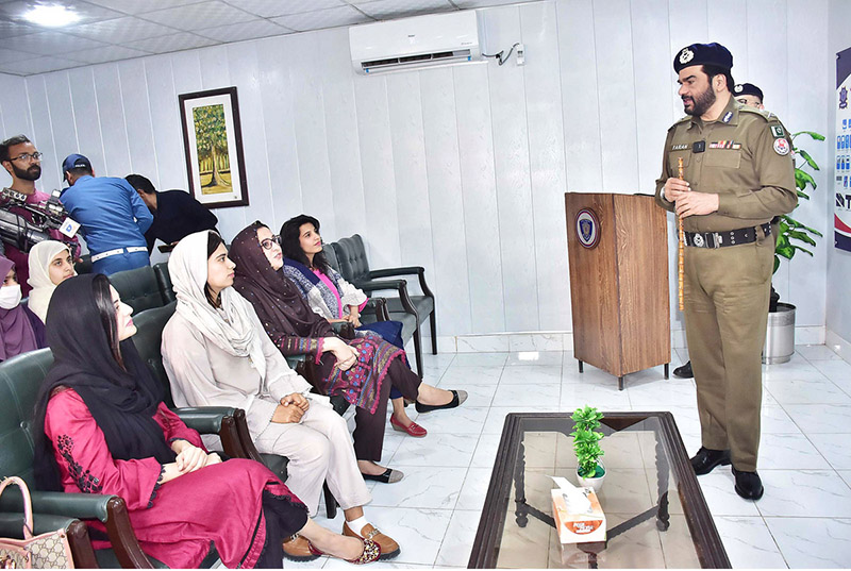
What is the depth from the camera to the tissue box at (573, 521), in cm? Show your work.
Opposite edges: (553, 516), (605, 516)
True span across the line of sight ≈ 14.8 cm
Span in pixels = 605 − 553 = 52 px
Focal length ≈ 680 px
Depth = focal length × true span ÷ span in pixels = 680 × 14.8 ÷ 52 = 193.5 cm
